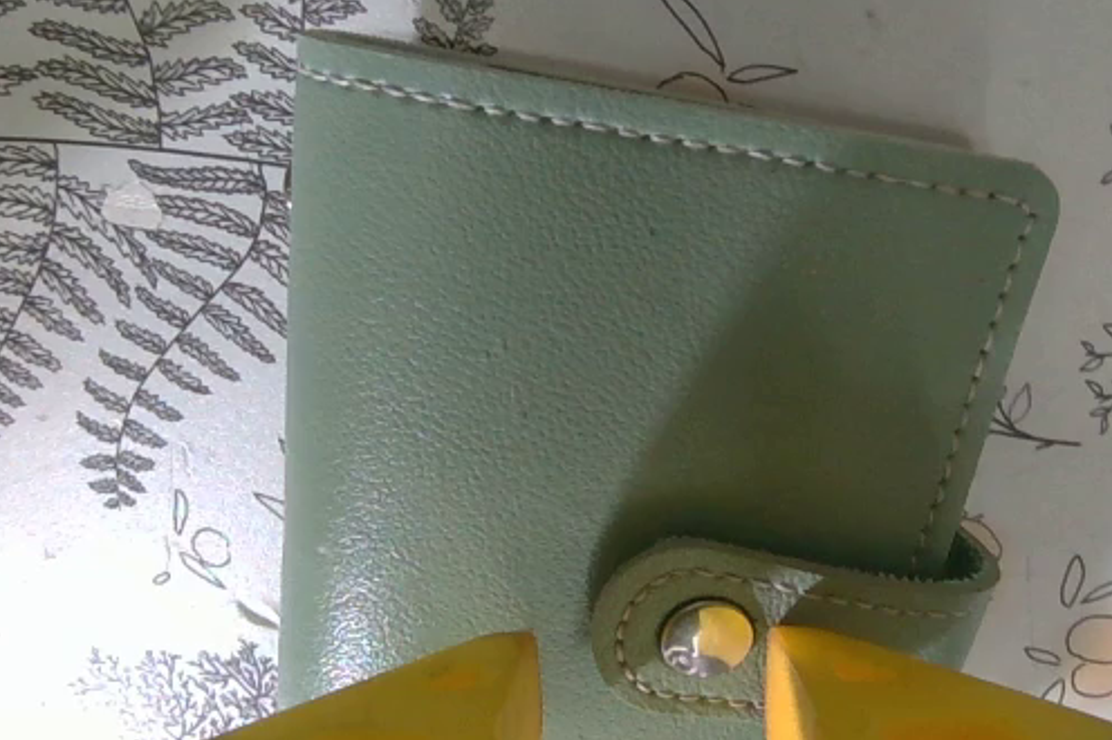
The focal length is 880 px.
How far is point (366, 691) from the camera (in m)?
0.076
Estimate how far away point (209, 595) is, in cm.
12.3
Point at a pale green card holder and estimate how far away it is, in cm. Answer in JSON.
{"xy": [640, 353], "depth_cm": 8.7}
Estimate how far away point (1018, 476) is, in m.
0.108
